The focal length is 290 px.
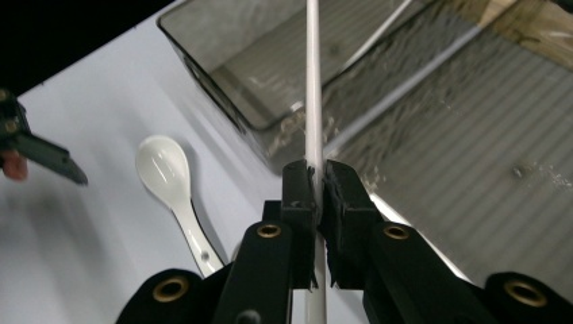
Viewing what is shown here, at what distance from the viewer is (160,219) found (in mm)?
247

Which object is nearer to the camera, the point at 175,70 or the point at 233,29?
the point at 233,29

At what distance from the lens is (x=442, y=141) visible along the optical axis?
237 mm

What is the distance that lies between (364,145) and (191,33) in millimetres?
186

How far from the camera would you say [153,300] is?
0.052 m

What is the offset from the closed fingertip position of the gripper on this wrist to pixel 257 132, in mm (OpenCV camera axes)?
(-26, -24, 65)

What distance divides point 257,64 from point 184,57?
0.094m

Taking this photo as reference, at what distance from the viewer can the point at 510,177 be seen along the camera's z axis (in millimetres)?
215

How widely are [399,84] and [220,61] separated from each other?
7.11 inches

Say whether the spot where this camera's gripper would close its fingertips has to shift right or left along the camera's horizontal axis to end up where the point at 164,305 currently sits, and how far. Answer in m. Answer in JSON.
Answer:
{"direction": "left", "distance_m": 0.030}

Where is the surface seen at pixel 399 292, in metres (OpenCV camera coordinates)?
(0.020, 0.024, 0.053)

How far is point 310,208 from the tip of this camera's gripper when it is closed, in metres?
0.042

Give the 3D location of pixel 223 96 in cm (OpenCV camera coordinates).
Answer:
(-4.2, -4.4, 19.6)

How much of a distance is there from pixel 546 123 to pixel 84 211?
394mm

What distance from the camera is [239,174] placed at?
253mm

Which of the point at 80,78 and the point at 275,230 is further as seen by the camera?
the point at 80,78

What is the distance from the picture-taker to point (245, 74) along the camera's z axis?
302 mm

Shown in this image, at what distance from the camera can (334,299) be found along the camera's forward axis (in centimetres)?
19.8

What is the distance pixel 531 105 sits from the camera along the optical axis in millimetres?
237

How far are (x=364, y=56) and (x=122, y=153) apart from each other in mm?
238

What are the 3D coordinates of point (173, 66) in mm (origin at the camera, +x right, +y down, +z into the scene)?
(-125, -106, 326)

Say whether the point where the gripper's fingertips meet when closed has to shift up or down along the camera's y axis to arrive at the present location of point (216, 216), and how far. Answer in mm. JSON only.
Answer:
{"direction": "down", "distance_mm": 38}

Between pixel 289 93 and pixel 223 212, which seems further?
pixel 289 93

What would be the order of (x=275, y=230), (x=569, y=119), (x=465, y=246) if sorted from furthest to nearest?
1. (x=569, y=119)
2. (x=465, y=246)
3. (x=275, y=230)

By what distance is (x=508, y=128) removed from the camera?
23.2 centimetres

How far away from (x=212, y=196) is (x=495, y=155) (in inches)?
8.91

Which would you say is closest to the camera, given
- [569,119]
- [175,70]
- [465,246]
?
[465,246]
